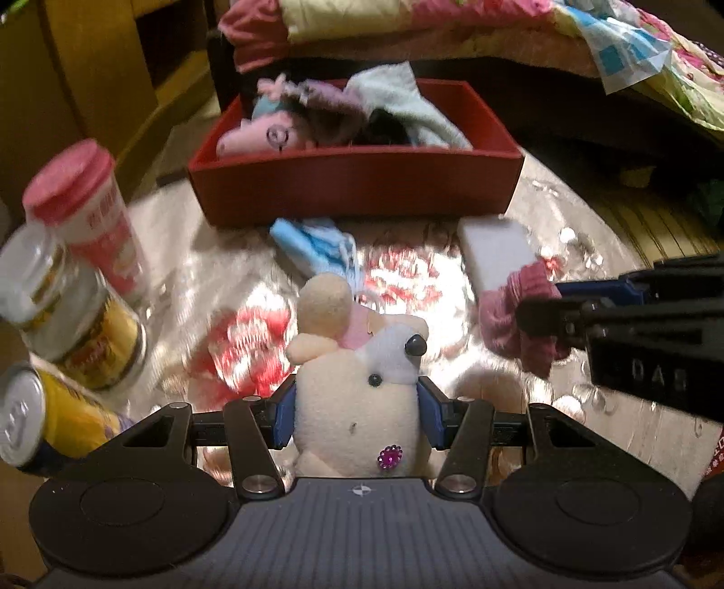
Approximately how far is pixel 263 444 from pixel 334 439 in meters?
0.047

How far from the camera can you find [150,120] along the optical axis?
0.713m

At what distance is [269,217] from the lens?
29.0 cm

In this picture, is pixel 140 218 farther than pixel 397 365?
Yes

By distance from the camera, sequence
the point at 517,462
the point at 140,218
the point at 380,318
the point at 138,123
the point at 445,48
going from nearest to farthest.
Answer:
the point at 380,318 → the point at 517,462 → the point at 140,218 → the point at 445,48 → the point at 138,123

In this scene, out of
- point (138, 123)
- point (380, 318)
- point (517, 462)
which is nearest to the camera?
point (380, 318)

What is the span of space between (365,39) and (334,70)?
74 mm

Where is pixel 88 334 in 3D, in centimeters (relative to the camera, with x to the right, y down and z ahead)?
(-17.6, 1.9, 16.6)

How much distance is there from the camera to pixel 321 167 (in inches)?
9.86

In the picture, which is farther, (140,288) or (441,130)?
(441,130)

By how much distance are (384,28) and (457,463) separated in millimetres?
546

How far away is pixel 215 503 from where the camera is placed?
0.052 metres

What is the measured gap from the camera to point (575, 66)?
0.429 metres

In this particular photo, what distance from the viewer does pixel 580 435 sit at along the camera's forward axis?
0.069 metres

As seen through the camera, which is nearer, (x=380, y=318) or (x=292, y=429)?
(x=292, y=429)

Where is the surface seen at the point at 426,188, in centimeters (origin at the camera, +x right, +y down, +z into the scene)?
(5.4, -9.9, 27.0)

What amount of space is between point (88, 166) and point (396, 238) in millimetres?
256

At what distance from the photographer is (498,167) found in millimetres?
250

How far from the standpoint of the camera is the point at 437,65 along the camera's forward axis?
458 millimetres

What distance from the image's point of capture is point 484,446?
0.073 meters

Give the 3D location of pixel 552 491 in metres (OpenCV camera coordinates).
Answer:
(0.038, 0.037, 0.052)

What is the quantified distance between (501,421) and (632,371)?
0.156 ft

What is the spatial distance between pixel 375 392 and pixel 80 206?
0.218 metres
